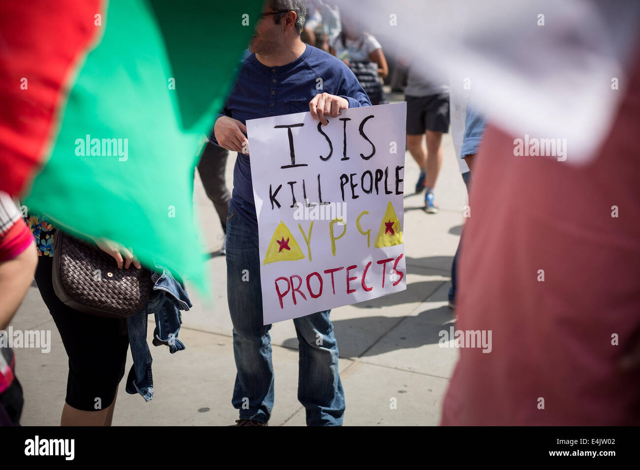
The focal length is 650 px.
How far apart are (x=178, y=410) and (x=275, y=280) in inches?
46.1

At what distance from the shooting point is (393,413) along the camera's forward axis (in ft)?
10.7

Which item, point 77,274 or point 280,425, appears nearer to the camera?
point 77,274

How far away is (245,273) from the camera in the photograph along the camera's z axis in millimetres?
2754

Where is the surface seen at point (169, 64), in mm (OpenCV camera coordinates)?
(-259, -294, 1108)

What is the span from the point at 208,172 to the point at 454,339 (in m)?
2.27

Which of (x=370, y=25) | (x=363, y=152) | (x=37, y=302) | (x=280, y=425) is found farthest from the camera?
(x=37, y=302)

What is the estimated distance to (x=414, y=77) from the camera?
5.93 metres

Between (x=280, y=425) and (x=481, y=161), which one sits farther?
(x=280, y=425)

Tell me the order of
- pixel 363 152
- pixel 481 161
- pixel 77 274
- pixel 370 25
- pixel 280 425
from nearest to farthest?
pixel 370 25
pixel 481 161
pixel 77 274
pixel 363 152
pixel 280 425

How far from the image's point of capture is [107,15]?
3.44ft

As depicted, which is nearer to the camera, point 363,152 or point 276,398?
point 363,152

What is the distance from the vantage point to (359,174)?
2660 millimetres

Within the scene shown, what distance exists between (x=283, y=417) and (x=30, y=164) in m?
2.42

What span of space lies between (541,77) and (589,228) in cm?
23

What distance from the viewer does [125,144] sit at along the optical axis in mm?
1158

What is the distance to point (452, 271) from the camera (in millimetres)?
4383

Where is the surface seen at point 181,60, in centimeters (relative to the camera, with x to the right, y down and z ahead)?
(-23, -30, 109)

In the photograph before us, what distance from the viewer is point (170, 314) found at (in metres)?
2.55

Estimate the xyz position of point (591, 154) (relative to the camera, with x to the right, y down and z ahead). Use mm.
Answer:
(380, -113, 904)

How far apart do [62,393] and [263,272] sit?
1.62 meters
